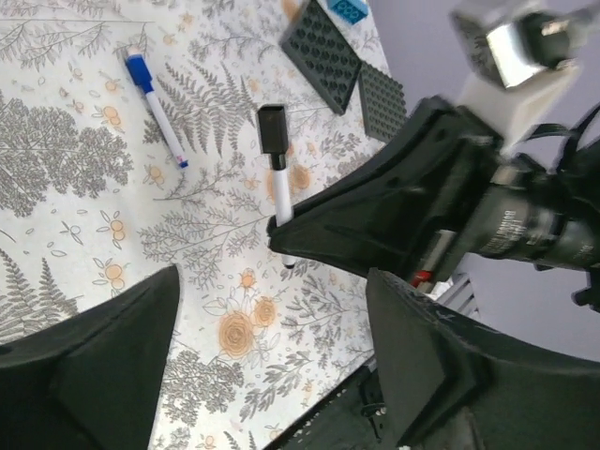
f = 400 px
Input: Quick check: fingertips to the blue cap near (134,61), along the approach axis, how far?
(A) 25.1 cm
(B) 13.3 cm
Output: A
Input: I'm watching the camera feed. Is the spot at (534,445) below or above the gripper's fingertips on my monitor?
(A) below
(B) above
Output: A
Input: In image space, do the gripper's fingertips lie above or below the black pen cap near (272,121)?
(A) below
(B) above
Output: A
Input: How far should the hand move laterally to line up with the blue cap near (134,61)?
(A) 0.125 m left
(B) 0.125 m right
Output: A
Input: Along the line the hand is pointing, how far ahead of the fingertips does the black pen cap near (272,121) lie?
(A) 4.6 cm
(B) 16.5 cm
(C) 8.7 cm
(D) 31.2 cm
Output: C
